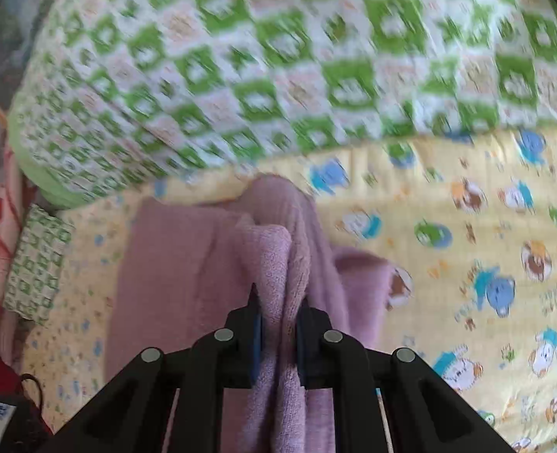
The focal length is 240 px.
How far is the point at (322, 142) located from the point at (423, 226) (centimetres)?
About 11.4 centimetres.
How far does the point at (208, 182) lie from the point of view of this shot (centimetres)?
I'd say 26.0 centimetres.
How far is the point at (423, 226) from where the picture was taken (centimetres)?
Roughly 14.6 centimetres from the viewpoint.
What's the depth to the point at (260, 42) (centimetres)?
Around 13.6 centimetres.
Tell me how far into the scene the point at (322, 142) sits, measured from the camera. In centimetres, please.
The camera is 20.5 centimetres from the point at (322, 142).
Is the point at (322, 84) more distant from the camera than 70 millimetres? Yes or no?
Yes
